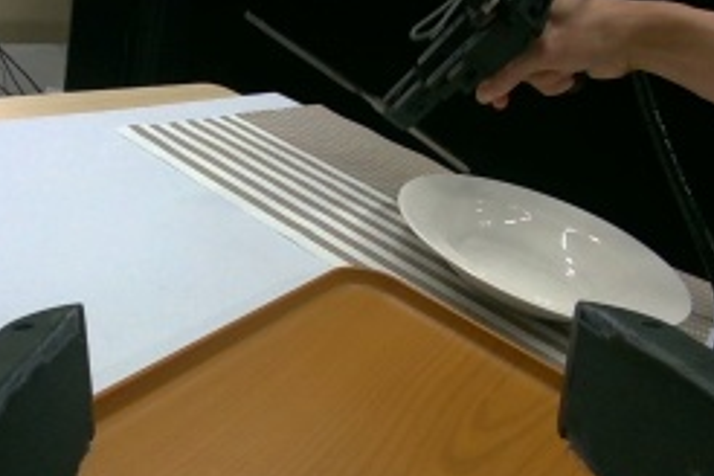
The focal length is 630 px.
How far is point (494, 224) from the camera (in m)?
0.510
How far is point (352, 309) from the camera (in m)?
0.382
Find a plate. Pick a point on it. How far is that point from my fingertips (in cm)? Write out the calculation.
Where the fingertips would meet: pixel (332, 335), depth: about 11.4 cm
Plate: pixel (541, 256), depth: about 48.7 cm
Ahead = object depth - fingertip depth = 48.7 - 11.4 = 37.3 cm
Right of the fingertips: about 19.4 cm
Down from the fingertips: about -3.6 cm
Total distance = sqrt(ahead^2 + right^2 + down^2) = sqrt(37.3^2 + 19.4^2 + (-3.6)^2) = 42.2 cm
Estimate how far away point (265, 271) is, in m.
0.401
